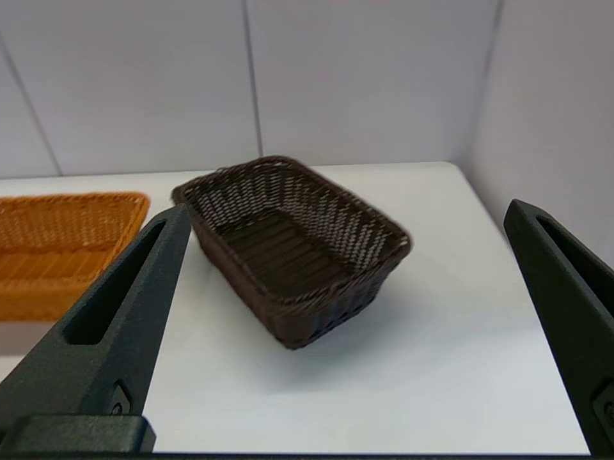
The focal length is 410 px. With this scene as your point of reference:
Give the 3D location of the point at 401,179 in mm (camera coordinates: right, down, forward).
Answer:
(177, -95, 771)

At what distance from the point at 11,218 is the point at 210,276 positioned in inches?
12.20

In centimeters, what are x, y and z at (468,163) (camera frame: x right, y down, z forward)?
(32.2, -13.2, 81.9)

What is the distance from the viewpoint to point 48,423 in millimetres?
62

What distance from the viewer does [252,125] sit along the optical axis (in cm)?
78.0

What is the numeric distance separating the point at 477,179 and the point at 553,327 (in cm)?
73.2

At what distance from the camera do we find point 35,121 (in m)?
0.771

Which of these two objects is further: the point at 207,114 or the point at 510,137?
the point at 207,114

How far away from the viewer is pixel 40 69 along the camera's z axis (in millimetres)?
713

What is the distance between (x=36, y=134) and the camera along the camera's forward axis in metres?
0.790

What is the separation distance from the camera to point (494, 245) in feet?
1.967

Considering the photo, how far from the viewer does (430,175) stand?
0.775 m

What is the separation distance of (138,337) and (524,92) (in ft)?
2.119

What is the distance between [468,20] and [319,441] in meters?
0.662

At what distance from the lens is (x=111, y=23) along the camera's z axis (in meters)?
0.665

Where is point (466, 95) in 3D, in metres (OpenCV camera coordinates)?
(0.290, -0.244, 0.746)

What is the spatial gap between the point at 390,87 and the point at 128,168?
53.8cm

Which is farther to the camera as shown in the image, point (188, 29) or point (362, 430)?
point (188, 29)

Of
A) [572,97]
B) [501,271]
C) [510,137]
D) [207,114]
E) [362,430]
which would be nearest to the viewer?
[362,430]

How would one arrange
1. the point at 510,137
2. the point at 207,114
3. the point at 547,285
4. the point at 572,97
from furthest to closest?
the point at 207,114
the point at 510,137
the point at 572,97
the point at 547,285

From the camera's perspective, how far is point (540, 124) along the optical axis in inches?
21.64

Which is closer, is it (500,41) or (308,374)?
(308,374)

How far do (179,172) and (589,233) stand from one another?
0.698 metres
